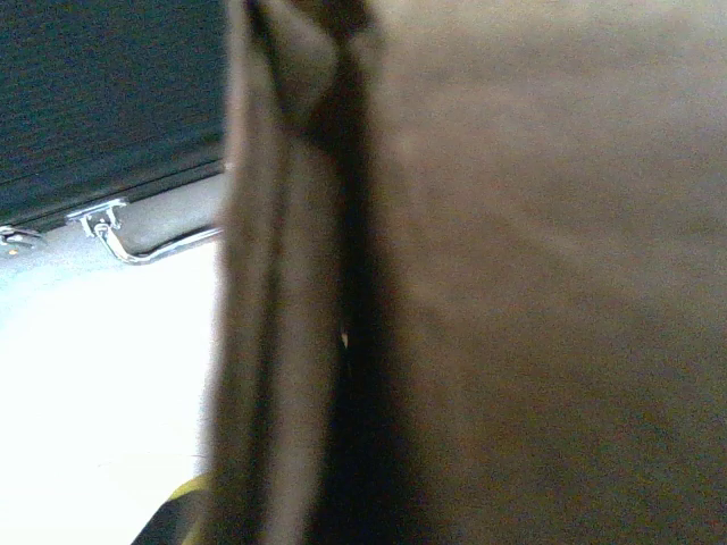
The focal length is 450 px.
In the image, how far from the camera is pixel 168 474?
284 mm

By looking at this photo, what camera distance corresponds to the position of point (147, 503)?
282mm

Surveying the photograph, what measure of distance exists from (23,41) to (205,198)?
4.63 inches

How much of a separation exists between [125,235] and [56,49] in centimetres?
10.8

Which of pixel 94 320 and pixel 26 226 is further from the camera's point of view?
pixel 94 320

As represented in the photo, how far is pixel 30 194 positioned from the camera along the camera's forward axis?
220 millimetres

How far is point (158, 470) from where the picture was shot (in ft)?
0.930

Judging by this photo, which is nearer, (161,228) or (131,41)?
(131,41)

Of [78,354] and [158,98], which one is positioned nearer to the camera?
[158,98]

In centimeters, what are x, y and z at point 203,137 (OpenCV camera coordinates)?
(-8.0, -7.1, 23.3)

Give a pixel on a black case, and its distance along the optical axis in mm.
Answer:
[102,91], 223 mm

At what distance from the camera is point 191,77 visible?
23.0 centimetres

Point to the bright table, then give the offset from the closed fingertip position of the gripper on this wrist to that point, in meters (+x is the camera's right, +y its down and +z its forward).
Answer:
(91, 386), offset (-0.169, 0.036, 0.186)

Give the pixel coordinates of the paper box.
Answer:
[534, 284]

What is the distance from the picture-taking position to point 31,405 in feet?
0.898

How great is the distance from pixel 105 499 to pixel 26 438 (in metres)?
0.061

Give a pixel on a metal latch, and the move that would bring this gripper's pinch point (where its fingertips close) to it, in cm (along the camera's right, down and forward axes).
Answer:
[102,221], offset (-14.7, -6.5, 16.1)

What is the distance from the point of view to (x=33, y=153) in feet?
0.715

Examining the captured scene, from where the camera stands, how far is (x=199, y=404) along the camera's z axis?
0.286 m

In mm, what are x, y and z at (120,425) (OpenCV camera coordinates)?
(-150, 96, 281)

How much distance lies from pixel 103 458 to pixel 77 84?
22.0 cm
